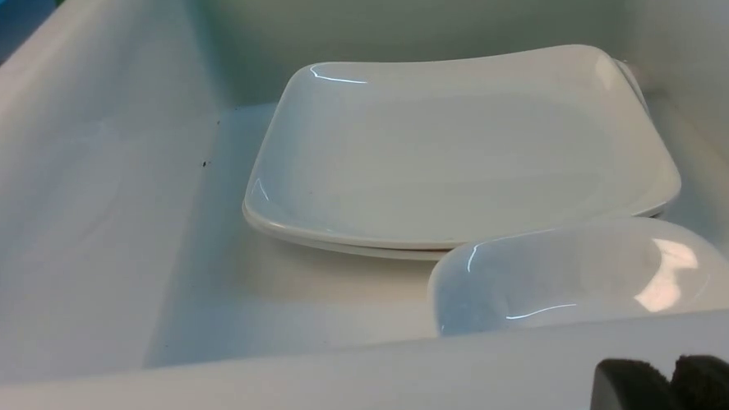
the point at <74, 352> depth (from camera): 12.4 inches
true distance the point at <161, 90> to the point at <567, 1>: 12.2 inches
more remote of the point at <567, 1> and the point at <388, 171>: the point at <567, 1>
